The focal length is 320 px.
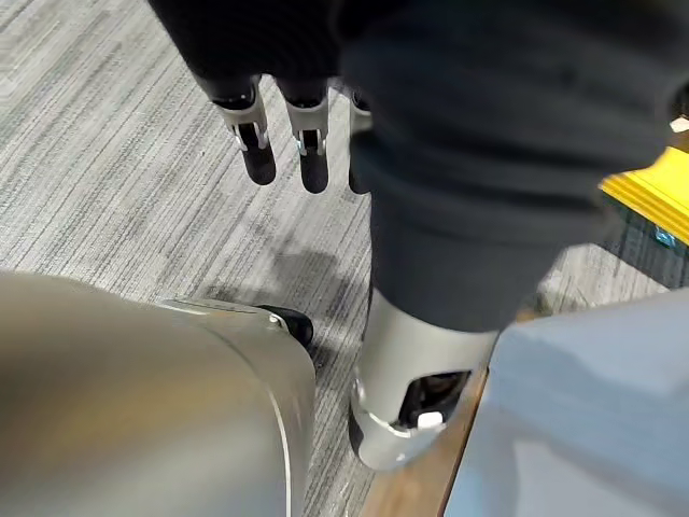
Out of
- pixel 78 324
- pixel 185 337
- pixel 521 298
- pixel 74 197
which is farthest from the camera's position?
pixel 74 197

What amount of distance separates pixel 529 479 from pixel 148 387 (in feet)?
1.247

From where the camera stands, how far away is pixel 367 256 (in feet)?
1.879

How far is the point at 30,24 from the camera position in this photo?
589mm

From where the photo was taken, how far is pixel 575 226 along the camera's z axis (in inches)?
2.26

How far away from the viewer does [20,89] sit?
0.558m

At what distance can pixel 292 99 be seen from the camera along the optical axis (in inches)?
5.39

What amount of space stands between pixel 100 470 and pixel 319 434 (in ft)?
1.522

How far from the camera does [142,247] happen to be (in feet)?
1.728

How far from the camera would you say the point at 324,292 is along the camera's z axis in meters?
0.546

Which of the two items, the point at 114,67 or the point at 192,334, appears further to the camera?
the point at 114,67

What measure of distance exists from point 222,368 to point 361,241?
45.0 cm

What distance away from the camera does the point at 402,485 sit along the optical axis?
49.7cm

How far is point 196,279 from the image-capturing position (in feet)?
1.722

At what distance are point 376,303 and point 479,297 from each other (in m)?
0.025

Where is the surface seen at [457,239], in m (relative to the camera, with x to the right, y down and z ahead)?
(0.019, -0.005, 0.059)

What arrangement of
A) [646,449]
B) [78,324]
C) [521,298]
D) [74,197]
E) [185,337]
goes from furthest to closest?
[74,197], [646,449], [185,337], [78,324], [521,298]

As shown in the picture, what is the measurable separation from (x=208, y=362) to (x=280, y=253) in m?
0.425

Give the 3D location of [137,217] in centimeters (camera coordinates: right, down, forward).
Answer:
(-35.6, -8.4, 53.7)

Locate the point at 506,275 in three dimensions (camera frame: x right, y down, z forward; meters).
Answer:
(0.030, 0.001, 0.064)

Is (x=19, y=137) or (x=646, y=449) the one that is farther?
(x=19, y=137)

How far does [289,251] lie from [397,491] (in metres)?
0.412

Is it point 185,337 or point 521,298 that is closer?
point 521,298
